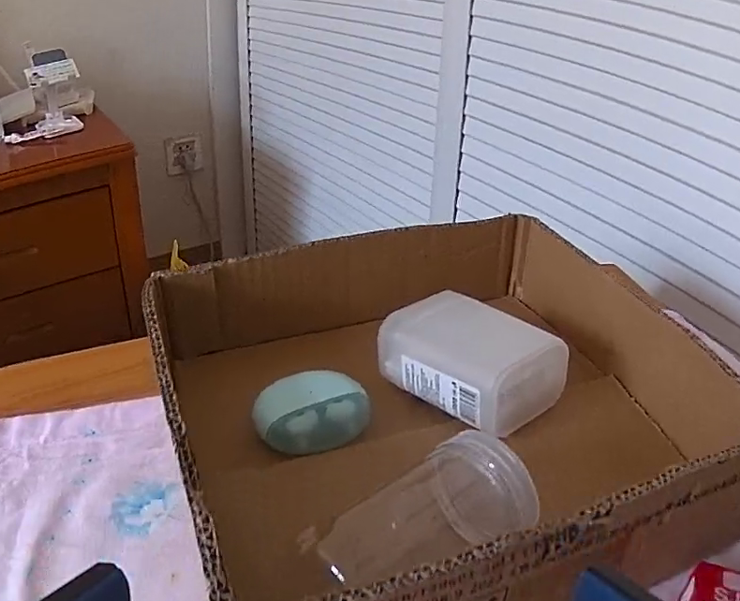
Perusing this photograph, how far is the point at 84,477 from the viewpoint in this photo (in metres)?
0.338

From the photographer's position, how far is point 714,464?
0.243m

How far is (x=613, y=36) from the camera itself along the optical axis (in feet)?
1.999

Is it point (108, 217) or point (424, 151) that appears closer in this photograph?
point (424, 151)

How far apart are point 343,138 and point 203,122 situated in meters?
0.513

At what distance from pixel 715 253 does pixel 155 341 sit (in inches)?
19.16

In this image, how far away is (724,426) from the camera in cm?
30.6

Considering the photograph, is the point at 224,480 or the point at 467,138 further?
the point at 467,138

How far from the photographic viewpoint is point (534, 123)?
0.736 m

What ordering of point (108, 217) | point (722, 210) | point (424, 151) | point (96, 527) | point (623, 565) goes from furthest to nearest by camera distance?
1. point (108, 217)
2. point (424, 151)
3. point (722, 210)
4. point (96, 527)
5. point (623, 565)

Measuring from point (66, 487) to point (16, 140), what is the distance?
0.952 m

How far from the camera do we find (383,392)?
1.267 ft

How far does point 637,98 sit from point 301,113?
0.783 meters

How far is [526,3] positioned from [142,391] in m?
0.562

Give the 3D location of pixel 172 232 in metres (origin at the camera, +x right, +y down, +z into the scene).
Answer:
(-0.461, -0.168, 1.600)

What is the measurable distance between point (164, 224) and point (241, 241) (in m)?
0.200

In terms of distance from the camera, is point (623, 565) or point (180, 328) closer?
point (623, 565)

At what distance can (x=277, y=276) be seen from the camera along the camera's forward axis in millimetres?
416

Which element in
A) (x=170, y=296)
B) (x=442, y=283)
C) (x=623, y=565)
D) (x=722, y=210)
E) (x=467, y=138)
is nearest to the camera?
(x=623, y=565)

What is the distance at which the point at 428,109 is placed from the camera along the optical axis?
0.919m

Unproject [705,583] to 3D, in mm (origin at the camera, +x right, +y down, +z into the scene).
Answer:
(145, 116, 255)

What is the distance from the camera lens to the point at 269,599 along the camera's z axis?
0.850ft

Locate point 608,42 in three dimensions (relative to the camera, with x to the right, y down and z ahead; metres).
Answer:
(0.228, -0.256, 0.617)
